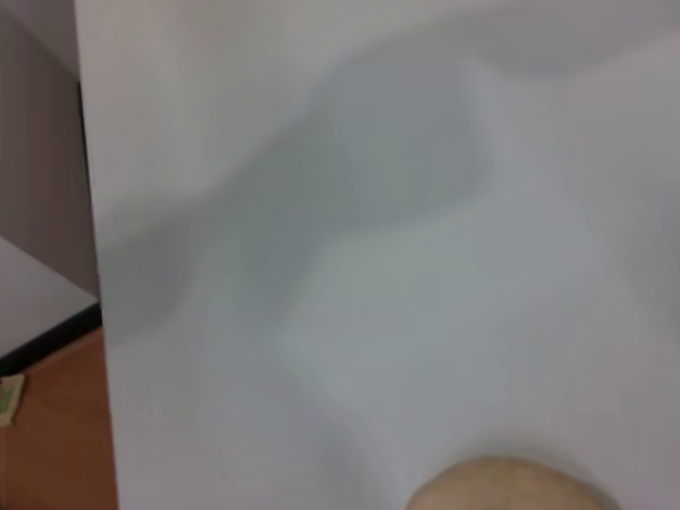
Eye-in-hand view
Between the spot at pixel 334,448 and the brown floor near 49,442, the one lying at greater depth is the brown floor near 49,442.
